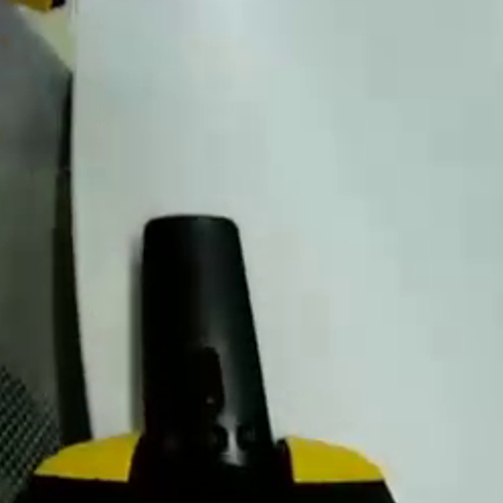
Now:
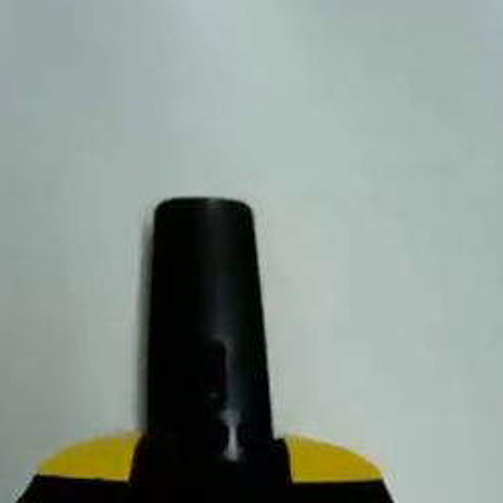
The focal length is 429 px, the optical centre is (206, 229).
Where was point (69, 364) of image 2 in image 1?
[463, 306]
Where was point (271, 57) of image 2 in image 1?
[462, 84]
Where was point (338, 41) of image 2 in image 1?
[492, 74]
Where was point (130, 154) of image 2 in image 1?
[420, 151]
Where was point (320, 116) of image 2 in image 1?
out of view
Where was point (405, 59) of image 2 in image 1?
out of view
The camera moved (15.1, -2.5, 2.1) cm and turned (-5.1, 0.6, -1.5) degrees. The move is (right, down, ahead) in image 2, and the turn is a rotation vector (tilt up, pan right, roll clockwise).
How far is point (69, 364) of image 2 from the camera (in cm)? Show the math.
In image 1: (463, 306)
Lens distortion: too large to triangulate
Depth by eye ≈ 13.6 cm
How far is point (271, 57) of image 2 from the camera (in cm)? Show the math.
In image 1: (462, 84)
Lens distortion: too large to triangulate
Depth by eye ≈ 23.3 cm
